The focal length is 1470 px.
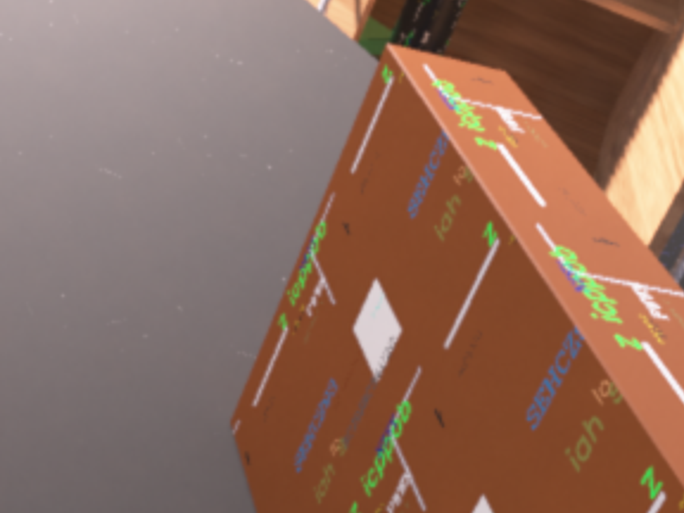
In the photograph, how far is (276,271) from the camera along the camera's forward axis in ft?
2.75

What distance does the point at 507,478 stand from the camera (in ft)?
1.52

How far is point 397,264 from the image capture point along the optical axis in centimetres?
55.9

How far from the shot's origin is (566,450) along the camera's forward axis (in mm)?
437

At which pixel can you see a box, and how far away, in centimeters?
(545,464), 44.5 centimeters

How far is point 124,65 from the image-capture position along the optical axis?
1.01 meters

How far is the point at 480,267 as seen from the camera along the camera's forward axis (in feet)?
1.64

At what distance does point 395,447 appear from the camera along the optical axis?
534mm
